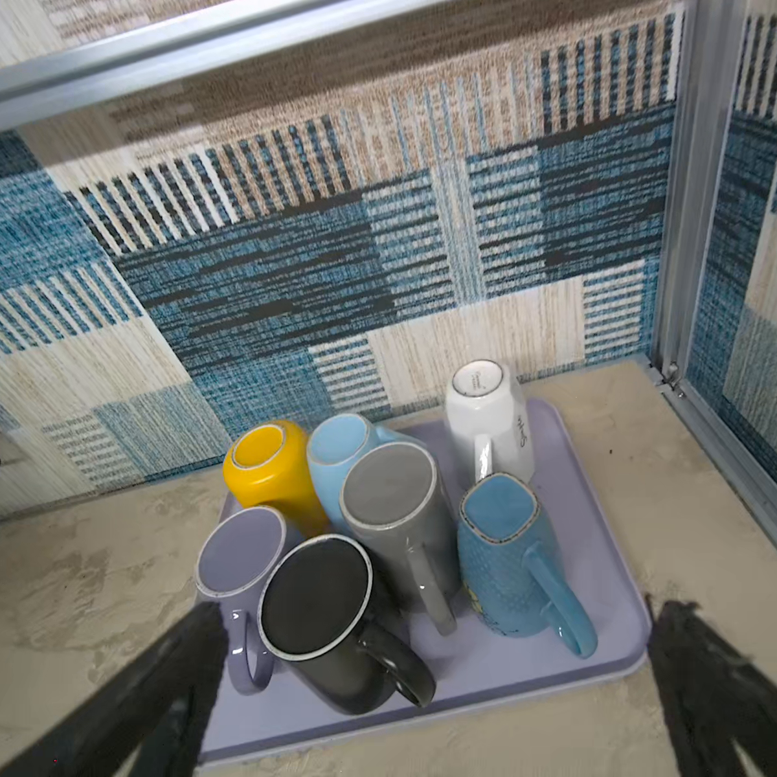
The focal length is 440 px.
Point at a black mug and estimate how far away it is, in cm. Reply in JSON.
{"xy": [332, 624], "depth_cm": 27.5}
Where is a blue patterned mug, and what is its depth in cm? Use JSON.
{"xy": [518, 589], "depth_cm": 29.7}
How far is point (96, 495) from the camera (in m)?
0.585
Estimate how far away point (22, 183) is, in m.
0.377
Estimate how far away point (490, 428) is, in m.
0.376
